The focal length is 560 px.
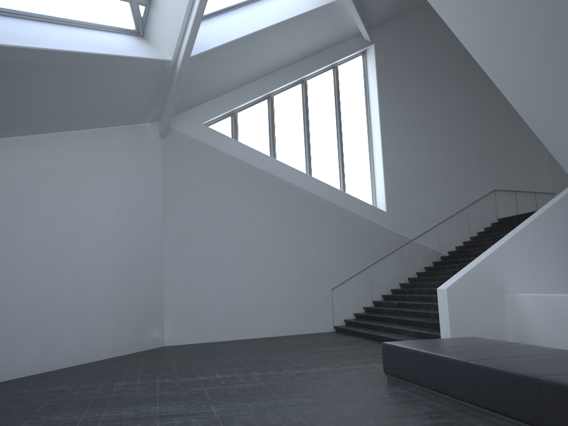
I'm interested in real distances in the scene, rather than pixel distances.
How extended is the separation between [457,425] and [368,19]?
15.7 m

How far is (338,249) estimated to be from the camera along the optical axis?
17618mm

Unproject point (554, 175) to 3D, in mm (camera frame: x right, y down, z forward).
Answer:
(10850, -1510, 22923)

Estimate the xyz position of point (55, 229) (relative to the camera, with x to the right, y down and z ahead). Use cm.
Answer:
(-455, 33, 1111)

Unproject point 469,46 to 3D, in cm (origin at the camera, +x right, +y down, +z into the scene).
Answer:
(403, -363, 1229)

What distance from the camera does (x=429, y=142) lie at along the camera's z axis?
20.1 m

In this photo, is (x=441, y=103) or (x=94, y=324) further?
(x=441, y=103)

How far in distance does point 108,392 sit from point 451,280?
651cm

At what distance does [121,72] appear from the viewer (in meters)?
12.1

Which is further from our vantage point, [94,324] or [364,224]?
[364,224]

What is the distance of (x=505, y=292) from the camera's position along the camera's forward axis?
11770 mm

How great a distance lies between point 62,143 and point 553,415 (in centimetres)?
1020

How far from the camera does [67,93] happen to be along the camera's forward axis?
1100 centimetres

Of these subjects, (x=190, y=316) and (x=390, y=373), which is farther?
(x=190, y=316)

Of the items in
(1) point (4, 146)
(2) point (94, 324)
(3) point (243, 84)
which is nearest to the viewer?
(1) point (4, 146)

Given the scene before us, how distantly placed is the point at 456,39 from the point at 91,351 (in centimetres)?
1721

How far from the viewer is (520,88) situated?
12414mm

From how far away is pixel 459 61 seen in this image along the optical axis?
842 inches

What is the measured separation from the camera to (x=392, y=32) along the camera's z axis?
20.0 metres

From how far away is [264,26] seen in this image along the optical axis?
15.3 m

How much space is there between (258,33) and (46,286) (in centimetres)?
863

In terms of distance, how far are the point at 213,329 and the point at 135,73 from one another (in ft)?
23.0

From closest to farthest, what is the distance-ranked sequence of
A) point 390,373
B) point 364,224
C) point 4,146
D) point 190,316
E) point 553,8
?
1. point 390,373
2. point 553,8
3. point 4,146
4. point 190,316
5. point 364,224
